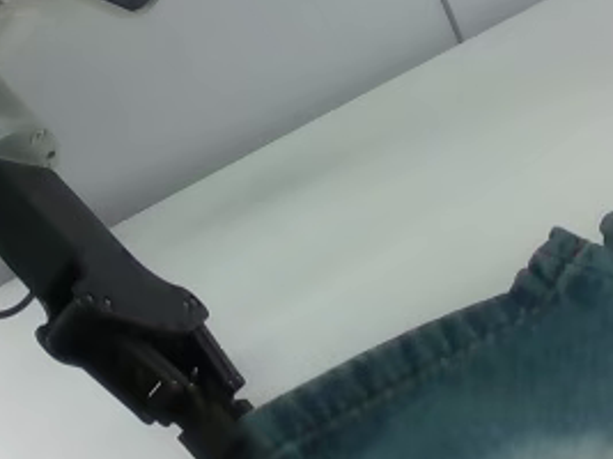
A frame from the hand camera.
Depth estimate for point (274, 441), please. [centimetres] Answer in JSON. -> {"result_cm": 53.7}
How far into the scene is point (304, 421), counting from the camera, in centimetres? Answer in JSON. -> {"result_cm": 54.1}
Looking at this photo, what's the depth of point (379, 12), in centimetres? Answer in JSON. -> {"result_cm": 88.9}
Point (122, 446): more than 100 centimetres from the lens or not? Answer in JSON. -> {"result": false}
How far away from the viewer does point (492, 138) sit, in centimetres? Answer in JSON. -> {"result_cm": 73.2}
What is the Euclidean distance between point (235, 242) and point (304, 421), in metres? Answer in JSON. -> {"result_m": 0.233}
